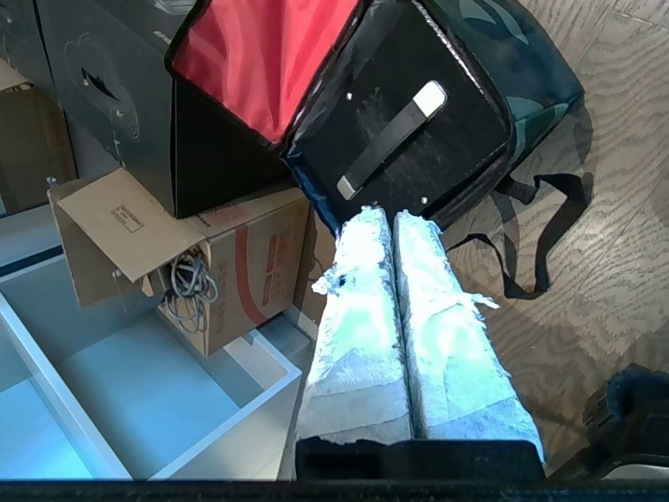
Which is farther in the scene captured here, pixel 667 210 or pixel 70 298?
pixel 70 298

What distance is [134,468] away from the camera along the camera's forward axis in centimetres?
106.7

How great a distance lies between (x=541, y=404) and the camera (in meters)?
0.676

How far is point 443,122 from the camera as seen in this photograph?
446 mm

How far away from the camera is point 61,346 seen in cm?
117.7

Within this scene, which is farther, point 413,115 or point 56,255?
point 56,255

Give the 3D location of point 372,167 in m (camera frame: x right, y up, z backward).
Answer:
(0.045, 0.097, -0.526)

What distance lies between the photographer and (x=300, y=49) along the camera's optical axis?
546 mm

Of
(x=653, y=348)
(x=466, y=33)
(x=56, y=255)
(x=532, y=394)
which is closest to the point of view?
(x=466, y=33)

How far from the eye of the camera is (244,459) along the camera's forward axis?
3.168ft

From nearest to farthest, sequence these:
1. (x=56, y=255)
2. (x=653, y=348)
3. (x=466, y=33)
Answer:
1. (x=466, y=33)
2. (x=653, y=348)
3. (x=56, y=255)

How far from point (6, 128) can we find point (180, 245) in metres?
0.561

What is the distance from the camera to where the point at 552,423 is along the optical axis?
26.58 inches

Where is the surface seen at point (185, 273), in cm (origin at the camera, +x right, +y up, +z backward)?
(-25.0, -3.9, -76.6)

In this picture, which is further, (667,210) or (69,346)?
(69,346)

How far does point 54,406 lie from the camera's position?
92.2 cm

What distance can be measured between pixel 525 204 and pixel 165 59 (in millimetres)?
476

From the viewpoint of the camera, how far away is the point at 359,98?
1.665 ft

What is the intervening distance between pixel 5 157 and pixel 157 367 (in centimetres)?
62.3

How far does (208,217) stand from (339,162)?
275mm

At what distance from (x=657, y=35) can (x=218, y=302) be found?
71.2cm

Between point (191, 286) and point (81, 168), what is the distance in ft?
1.724

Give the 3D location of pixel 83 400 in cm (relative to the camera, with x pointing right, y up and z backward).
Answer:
(-62.9, -37.6, -114.9)
